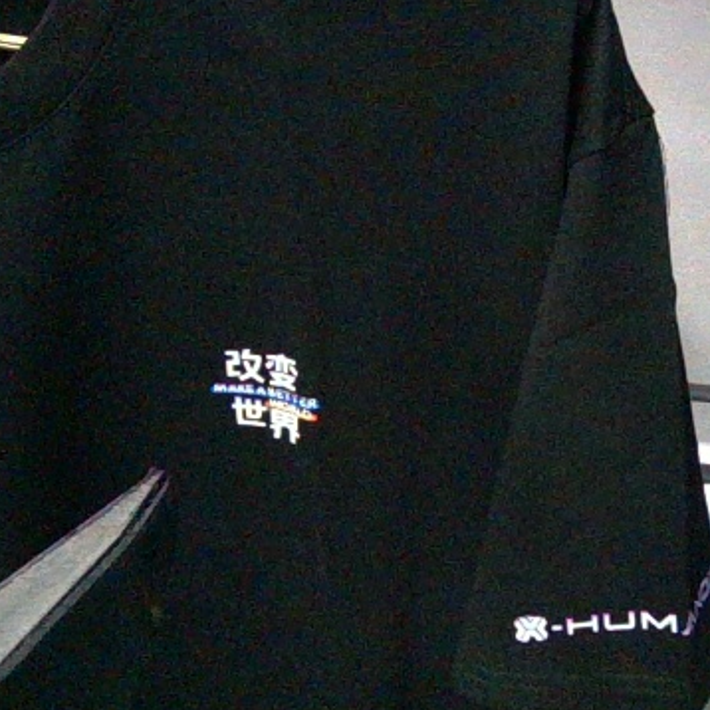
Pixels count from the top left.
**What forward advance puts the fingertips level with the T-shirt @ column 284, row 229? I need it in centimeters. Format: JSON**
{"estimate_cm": 20}

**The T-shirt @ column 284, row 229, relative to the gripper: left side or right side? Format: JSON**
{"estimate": "left"}

